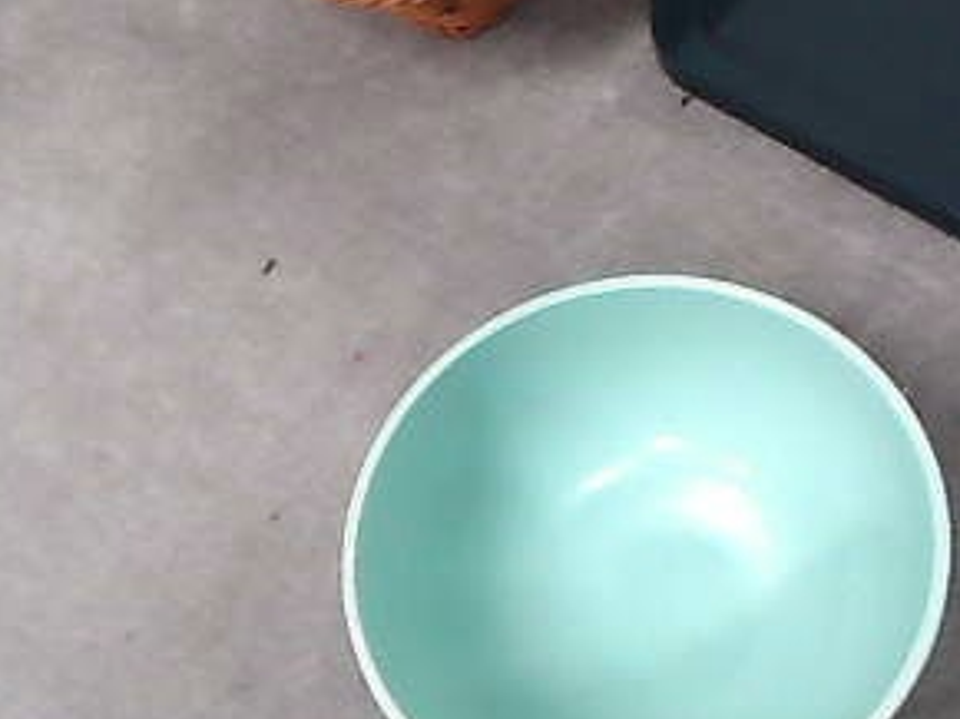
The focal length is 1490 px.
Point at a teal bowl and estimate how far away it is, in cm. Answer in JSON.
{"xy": [650, 541], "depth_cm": 34.9}
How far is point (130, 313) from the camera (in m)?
0.438
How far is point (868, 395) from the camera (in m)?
0.289
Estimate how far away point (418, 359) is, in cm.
39.8
